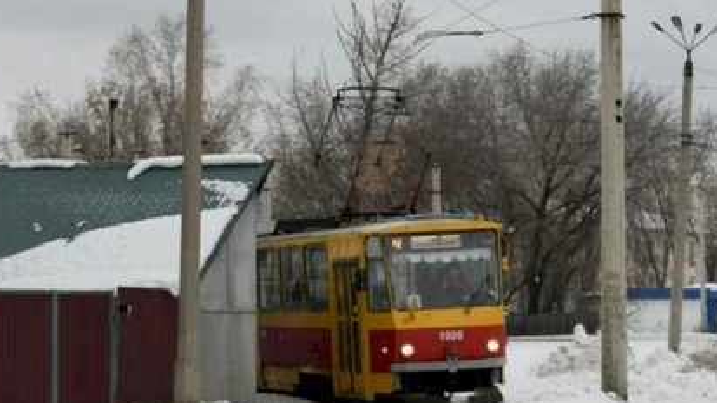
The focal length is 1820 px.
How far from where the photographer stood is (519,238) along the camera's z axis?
78.5 m

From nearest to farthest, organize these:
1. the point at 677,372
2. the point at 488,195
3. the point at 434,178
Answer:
the point at 677,372
the point at 434,178
the point at 488,195

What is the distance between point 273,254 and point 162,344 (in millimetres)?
6829

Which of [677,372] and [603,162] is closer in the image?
[603,162]

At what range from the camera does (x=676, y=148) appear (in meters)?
80.0

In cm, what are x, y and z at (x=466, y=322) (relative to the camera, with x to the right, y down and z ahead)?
(162, 181, 2734)

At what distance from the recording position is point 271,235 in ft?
105

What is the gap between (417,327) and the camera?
27.0 meters

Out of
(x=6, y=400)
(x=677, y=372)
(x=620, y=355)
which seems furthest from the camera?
(x=677, y=372)

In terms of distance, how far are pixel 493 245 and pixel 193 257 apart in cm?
591

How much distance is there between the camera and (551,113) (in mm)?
77404

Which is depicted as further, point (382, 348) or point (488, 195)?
point (488, 195)

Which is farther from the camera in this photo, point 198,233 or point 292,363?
point 292,363

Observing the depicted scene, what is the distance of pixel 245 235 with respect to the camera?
2746 cm

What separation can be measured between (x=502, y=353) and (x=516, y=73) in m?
53.1

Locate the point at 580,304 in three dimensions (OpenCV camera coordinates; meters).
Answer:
(9.60, 4.46, 78.59)

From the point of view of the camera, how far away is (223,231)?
26633mm

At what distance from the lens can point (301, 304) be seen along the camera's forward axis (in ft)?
98.8

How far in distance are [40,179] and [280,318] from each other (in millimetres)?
4782

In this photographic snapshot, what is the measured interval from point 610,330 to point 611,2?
4895 mm

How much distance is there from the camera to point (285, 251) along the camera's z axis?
3097 centimetres

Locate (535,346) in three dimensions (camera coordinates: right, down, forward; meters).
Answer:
(5.22, 4.27, 53.64)

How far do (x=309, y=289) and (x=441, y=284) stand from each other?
3.06m
